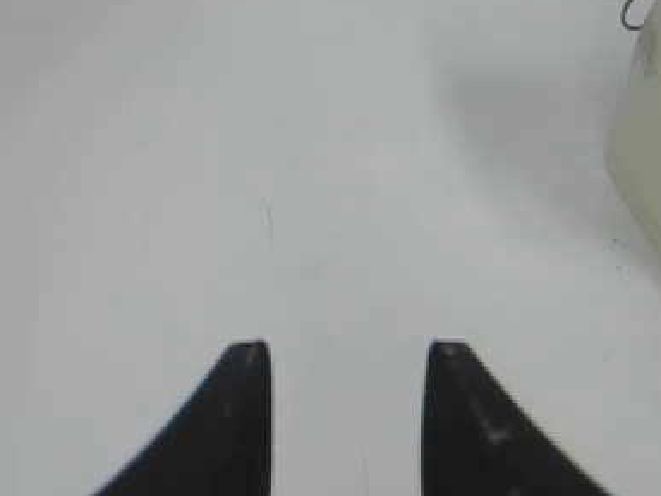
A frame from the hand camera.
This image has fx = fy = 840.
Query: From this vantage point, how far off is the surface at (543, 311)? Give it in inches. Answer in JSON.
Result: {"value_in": 15.9}
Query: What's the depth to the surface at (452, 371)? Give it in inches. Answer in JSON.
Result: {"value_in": 4.2}
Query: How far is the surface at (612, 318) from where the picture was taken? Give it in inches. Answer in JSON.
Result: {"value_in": 15.9}
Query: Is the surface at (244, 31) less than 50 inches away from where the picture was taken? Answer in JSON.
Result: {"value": true}
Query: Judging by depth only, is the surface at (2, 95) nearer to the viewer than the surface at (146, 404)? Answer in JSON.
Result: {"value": false}
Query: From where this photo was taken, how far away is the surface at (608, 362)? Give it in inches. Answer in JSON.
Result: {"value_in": 15.2}
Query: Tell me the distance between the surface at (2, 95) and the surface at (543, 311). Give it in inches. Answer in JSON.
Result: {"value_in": 13.1}
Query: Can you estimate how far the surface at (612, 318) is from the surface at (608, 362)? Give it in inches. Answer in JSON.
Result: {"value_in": 1.0}
